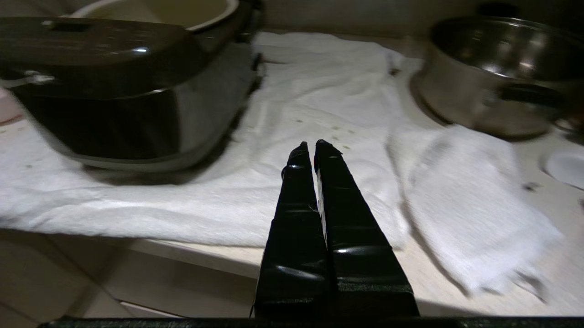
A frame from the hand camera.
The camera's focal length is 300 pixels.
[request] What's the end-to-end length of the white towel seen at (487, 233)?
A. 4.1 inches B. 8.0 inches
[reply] B
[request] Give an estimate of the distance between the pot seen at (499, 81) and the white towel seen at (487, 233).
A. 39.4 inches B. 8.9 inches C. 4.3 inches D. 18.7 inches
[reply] B
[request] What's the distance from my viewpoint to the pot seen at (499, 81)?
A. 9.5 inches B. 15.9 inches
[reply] B
